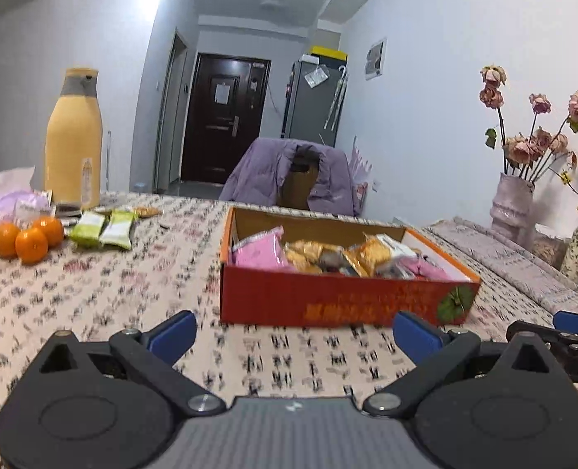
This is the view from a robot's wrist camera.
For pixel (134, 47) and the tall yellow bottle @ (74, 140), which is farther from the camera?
Farther: pixel (134, 47)
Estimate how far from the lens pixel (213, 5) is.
It's about 3.31m away.
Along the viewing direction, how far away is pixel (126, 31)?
Roughly 2.08m from the viewpoint.
